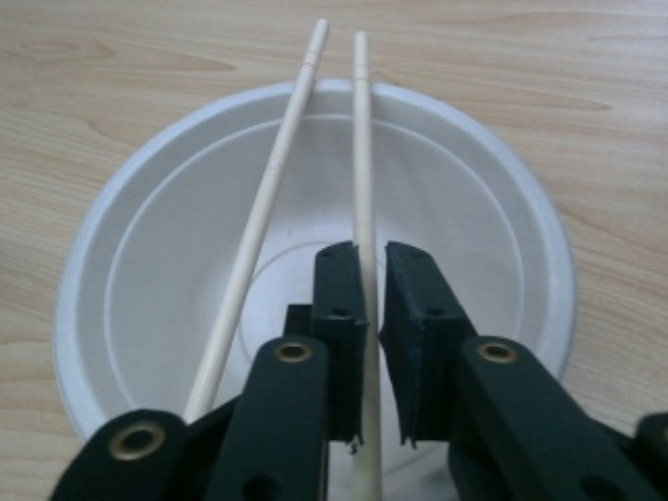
| depth reading for the white bowl seen at (149,259) | 13.9cm |
| more distant: the spot at pixel (213,65) or the spot at pixel (178,241) | the spot at pixel (213,65) |
| which nearer the spot at pixel (128,320) or the spot at pixel (550,305) | the spot at pixel (550,305) |
